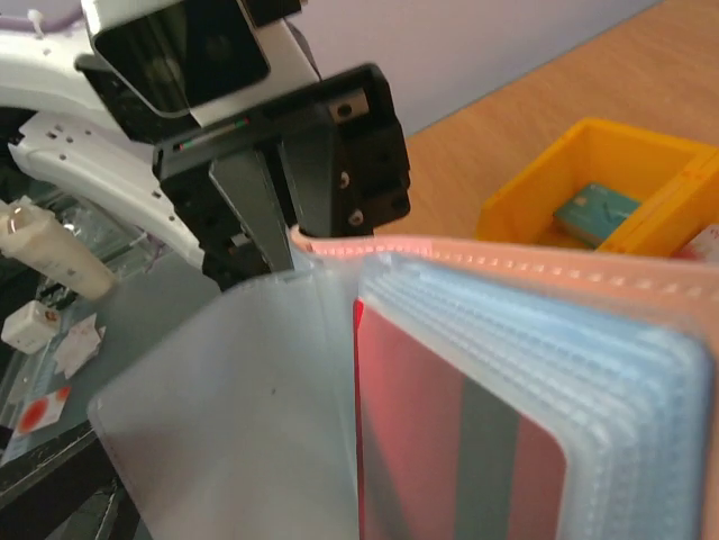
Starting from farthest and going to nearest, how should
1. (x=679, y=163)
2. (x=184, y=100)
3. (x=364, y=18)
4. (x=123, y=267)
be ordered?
(x=123, y=267) > (x=364, y=18) > (x=679, y=163) > (x=184, y=100)

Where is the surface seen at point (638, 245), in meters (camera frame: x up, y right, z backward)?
(0.015, 0.206, -0.319)

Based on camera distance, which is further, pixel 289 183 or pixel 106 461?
pixel 289 183

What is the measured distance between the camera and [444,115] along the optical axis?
2.409 ft

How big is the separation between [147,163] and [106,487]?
1.319ft

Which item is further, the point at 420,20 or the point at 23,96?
the point at 420,20

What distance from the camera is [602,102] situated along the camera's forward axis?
54.1cm

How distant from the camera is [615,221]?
1.335ft

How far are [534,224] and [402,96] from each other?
14.20 inches

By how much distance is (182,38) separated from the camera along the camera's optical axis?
124 millimetres

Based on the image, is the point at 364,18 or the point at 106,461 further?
the point at 364,18

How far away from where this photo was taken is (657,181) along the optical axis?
390 millimetres

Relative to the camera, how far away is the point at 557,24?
67.8cm

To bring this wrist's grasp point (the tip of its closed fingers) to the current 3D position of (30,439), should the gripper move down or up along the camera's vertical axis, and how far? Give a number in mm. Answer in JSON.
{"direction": "down", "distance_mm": 203}

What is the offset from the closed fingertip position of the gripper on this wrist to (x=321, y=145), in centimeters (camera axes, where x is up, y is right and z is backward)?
(7.7, -1.3, -6.1)

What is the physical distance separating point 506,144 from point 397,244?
53.7cm

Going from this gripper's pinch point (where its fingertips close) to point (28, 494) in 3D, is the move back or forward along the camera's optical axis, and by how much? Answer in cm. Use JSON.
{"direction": "back", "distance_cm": 3.5}

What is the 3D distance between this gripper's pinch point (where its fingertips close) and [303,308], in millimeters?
31

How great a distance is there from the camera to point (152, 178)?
42.0 centimetres

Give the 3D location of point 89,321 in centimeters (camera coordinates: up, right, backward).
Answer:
(-8.8, -43.3, -71.0)

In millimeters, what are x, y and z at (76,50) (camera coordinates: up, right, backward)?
(139, -179, -280)

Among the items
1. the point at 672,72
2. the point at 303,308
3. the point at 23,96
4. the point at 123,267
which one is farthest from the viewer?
the point at 123,267

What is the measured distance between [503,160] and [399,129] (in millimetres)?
411

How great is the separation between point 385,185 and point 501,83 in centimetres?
62.5

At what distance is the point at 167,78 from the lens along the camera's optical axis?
13.3 centimetres

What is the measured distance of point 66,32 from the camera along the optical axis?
0.294 metres

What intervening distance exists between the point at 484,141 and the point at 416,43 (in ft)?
0.634
